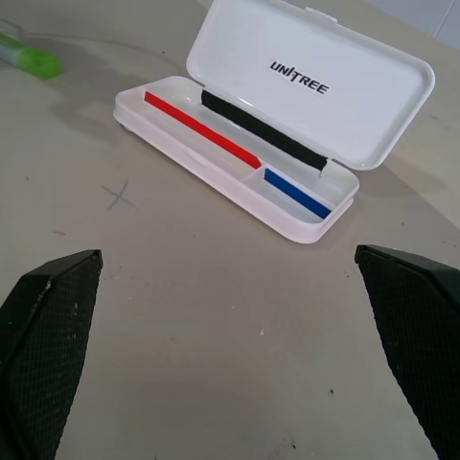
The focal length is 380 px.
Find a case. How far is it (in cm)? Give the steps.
Position in the image: (273, 134)
Edges: (196, 41), (378, 165)
Size in pixels = √((378 - 196)² + (165 - 41)²) = 220 px
True size ≈ 17.7 cm
Distance = focal length · true size / size in pixels = 380 · 17.7 / 220 = 30.6 cm
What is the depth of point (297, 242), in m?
0.231
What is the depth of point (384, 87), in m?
0.257
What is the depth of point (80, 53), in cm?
37.2
